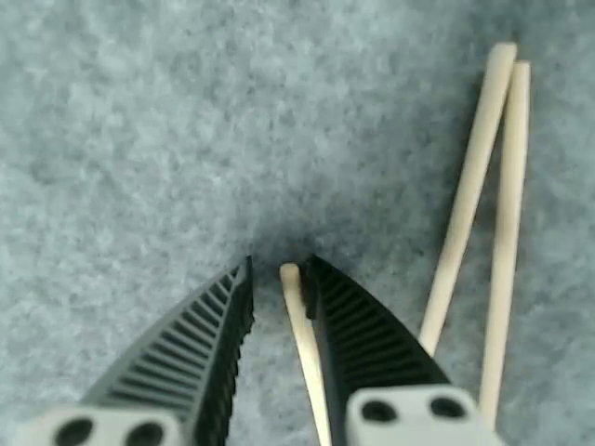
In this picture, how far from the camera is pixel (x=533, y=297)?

130 mm from the camera.

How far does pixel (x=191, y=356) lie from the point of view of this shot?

The depth is 90 mm.

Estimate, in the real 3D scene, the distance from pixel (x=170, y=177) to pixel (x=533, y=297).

Best guess: 113 mm.

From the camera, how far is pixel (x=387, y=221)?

It's about 117 mm away.

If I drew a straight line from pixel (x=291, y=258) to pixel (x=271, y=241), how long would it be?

I get 8 mm.

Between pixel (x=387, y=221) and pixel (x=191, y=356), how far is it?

Around 62 mm, point to point.

